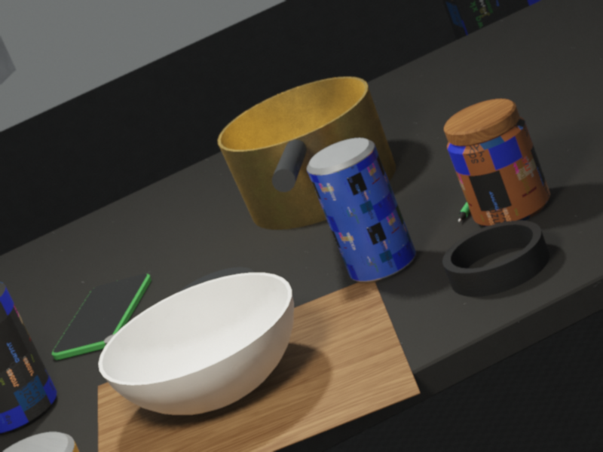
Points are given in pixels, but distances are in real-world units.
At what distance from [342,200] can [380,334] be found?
13.7 cm

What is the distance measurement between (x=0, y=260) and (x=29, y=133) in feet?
12.615

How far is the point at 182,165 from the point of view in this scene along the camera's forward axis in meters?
4.926

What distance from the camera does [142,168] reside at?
5.035 meters

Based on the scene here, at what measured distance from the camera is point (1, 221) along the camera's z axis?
16.654ft

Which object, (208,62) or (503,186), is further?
(208,62)

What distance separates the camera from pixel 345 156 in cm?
156.7

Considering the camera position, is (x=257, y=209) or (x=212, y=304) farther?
(x=257, y=209)

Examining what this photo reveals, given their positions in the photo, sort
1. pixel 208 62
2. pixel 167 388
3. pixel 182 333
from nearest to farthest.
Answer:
1. pixel 167 388
2. pixel 182 333
3. pixel 208 62

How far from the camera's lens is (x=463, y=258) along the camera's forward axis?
1552 mm

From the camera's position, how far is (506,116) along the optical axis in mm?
1571

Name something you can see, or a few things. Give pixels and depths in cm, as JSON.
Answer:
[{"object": "jar", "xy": [496, 163], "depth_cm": 157.5}, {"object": "pot", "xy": [289, 124], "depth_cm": 191.9}]

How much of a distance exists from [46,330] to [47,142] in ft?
12.892

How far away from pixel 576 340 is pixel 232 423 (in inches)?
70.59

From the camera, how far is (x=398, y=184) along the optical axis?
1.804 meters

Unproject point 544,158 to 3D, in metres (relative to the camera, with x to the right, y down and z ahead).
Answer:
(0.242, -0.067, 1.720)

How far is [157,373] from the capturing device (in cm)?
155.2

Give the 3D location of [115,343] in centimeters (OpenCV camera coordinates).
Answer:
(-16.5, 10.5, 154.1)
